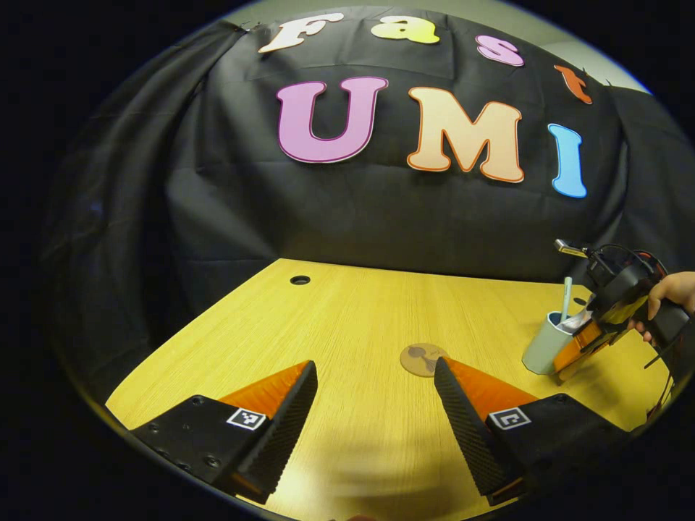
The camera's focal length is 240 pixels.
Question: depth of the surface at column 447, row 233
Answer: 586 millimeters

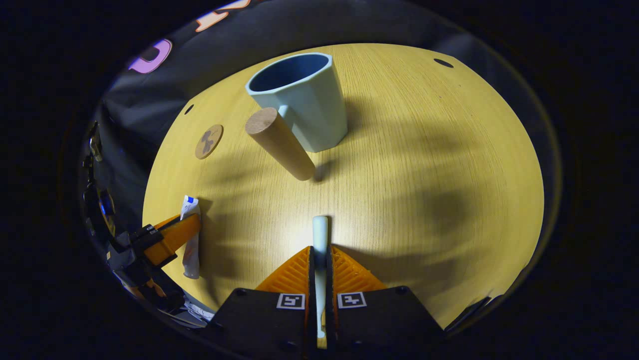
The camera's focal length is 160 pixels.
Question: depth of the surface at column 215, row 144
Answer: 232 millimeters

